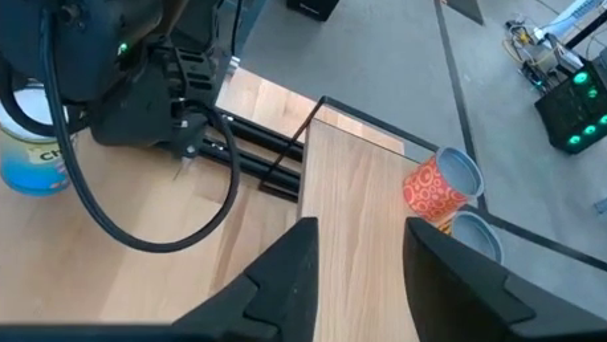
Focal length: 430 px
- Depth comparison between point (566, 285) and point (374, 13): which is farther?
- Point (374, 13).
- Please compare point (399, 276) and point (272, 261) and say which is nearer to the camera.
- Point (272, 261).
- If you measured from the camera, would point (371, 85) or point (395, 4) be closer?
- Point (371, 85).
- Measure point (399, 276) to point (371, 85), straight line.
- 2.24 m.
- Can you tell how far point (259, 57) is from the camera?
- 2.17 m.
